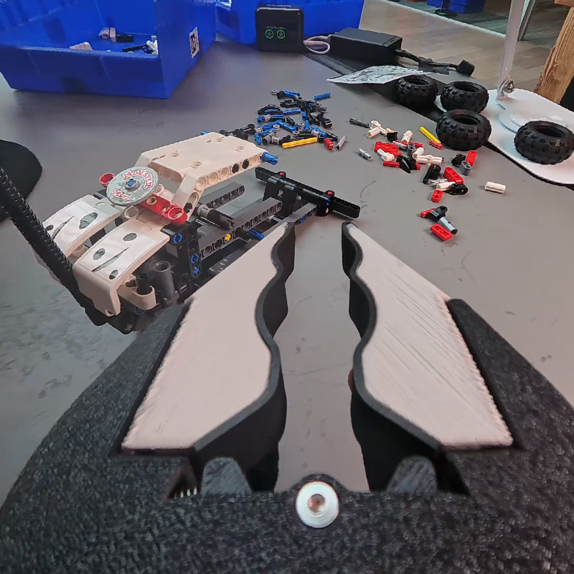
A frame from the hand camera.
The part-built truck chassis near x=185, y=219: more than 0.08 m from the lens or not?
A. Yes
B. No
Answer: A.
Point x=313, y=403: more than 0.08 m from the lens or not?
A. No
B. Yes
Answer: B.
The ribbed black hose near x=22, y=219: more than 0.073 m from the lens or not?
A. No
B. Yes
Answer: B.
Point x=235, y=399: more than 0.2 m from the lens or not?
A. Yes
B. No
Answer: B.
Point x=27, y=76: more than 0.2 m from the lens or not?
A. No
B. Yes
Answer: B.
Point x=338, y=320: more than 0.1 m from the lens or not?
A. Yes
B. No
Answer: A.
